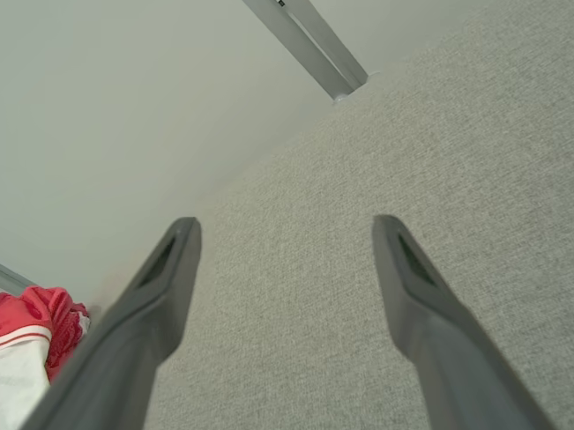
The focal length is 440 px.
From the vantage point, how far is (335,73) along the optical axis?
2.431 ft

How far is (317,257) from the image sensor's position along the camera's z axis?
298 mm

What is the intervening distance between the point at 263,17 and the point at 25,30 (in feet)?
1.372

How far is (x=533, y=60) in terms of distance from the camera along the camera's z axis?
0.268 metres

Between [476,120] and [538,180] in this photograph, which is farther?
[476,120]

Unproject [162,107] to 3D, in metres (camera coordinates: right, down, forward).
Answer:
(-0.234, -0.203, 0.807)

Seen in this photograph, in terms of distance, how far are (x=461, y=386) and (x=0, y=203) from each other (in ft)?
3.866

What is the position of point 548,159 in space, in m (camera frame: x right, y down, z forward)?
(0.130, -0.027, 0.218)

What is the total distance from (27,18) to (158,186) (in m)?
0.396

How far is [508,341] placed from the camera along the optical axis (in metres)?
0.185

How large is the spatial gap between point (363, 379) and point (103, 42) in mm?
723

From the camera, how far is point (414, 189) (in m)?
0.271

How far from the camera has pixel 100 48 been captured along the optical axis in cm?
73.2

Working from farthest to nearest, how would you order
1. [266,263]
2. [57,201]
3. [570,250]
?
[57,201] → [266,263] → [570,250]

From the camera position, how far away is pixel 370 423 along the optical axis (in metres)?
0.206

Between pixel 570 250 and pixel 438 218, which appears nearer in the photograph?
pixel 570 250

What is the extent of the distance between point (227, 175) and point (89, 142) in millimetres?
290

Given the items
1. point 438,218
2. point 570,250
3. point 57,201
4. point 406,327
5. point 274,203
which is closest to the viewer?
point 406,327

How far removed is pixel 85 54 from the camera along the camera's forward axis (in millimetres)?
740

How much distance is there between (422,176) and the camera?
10.76 inches

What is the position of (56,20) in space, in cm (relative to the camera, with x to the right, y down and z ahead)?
(-38.9, -33.0, 70.3)

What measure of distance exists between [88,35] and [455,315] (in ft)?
2.642

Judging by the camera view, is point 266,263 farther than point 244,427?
Yes
